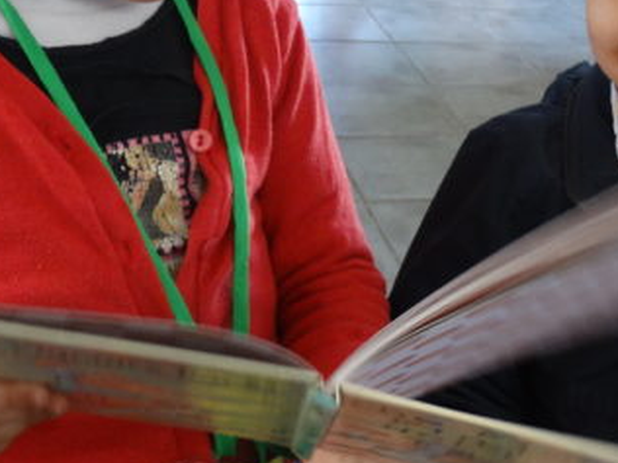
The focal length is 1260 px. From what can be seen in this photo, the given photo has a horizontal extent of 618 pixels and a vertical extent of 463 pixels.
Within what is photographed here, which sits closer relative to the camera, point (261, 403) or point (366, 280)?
point (261, 403)

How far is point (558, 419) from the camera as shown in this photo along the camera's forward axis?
3.15 ft

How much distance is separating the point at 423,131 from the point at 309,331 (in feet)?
8.28

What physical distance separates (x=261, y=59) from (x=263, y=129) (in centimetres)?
5

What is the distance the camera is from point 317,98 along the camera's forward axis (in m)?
1.00

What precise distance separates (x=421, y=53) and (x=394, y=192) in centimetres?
111

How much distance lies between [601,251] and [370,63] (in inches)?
126

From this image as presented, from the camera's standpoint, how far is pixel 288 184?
38.3 inches

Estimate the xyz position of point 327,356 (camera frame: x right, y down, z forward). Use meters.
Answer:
(0.01, 0.09, 0.93)

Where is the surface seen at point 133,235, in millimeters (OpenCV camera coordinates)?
(-117, 2, 851)

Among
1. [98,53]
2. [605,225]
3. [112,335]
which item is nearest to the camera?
[112,335]

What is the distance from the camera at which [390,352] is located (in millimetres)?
695

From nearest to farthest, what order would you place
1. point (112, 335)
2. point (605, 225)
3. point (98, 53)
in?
point (112, 335) < point (605, 225) < point (98, 53)

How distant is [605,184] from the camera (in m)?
0.90

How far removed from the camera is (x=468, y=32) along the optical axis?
4.30m

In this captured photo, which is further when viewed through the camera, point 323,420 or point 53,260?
point 53,260

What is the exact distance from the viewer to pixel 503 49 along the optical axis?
13.6 ft

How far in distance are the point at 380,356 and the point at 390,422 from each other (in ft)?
0.18

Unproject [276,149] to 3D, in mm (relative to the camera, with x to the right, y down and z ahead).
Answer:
(-25, -64, 971)

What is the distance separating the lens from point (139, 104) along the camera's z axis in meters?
0.89

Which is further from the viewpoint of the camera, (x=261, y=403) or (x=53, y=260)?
(x=53, y=260)

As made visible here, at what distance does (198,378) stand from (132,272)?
281 mm

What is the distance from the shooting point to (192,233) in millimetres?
889
